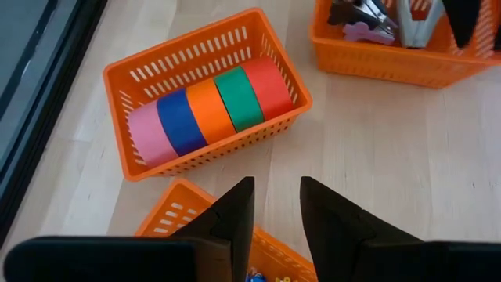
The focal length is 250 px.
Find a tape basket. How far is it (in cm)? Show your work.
Location: (207, 106)
Edge pixels: (115, 131), (290, 61)
Size in the image = sqrt((290 - 115)**2 + (131 - 61)**2) = 188 px
Real size ~ 15.2 cm
Distance = focal length * real size / size in the image = 250 * 15.2 / 188 = 20.2 cm
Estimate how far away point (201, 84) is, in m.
0.207
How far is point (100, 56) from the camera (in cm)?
30.9
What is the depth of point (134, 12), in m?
0.329
